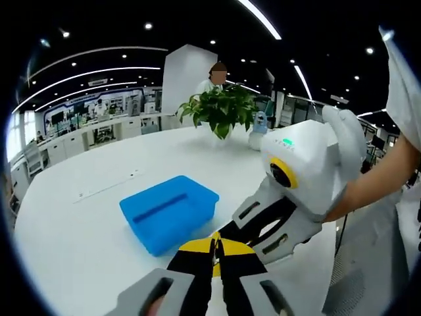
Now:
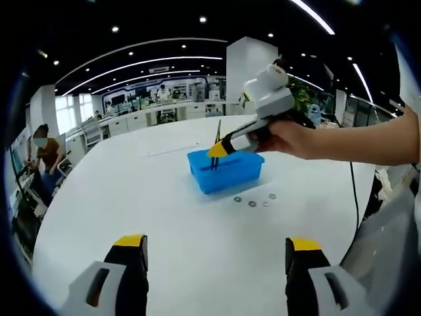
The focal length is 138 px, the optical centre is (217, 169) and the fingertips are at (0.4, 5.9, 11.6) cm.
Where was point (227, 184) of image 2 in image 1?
[178, 237]
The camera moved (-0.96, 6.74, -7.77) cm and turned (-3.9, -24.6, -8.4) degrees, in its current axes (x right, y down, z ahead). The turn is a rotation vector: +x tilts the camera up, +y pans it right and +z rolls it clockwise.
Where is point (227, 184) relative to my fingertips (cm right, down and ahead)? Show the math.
In image 1: (178, 237)
Lens distortion: too large to triangulate
Estimated depth ≈ 31.4 cm
Right of the camera ≈ 2.4 cm
Down from the camera ≈ 3.5 cm
Offset = (right, down, depth) - fingertips = (2.4, 3.5, 31.4) - (0.4, 5.9, 11.6) = (2.0, -2.4, 19.8) cm
Between the fingers? no
